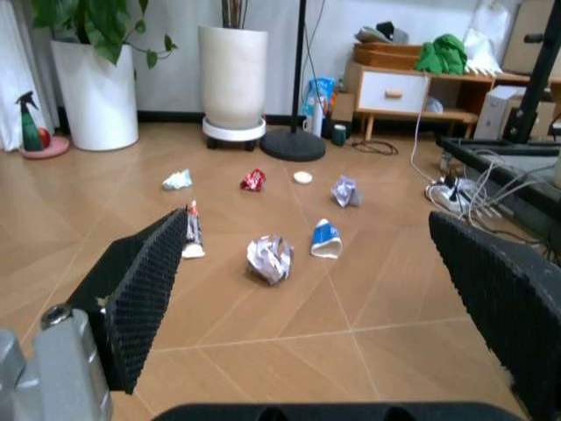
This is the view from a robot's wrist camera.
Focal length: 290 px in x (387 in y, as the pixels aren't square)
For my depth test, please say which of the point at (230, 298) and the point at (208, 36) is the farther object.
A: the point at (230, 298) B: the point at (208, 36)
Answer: B
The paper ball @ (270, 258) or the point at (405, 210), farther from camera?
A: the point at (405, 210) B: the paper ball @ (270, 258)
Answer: A
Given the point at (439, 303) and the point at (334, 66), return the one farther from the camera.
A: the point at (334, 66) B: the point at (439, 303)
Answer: A
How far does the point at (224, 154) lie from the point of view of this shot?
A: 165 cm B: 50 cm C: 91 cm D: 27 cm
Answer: A
